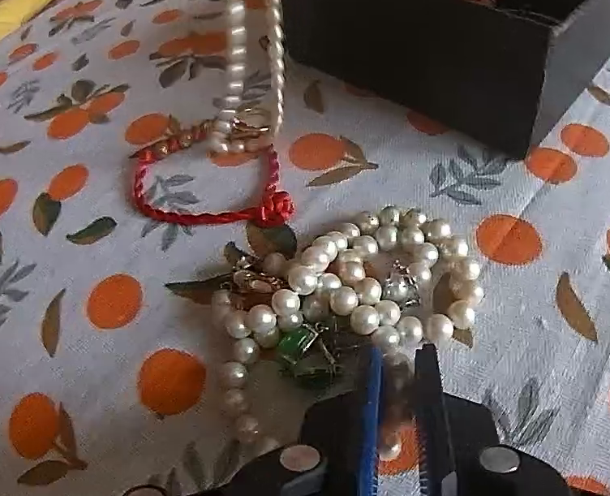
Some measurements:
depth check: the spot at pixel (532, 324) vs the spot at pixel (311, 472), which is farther the spot at pixel (532, 324)
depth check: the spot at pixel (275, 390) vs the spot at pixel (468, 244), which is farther the spot at pixel (468, 244)
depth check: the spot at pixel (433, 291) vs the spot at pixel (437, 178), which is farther the spot at pixel (437, 178)
